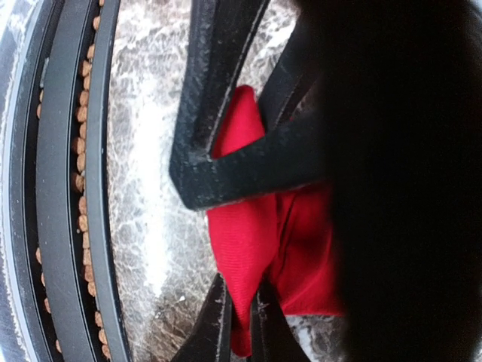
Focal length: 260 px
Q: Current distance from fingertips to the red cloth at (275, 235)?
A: 18 millimeters
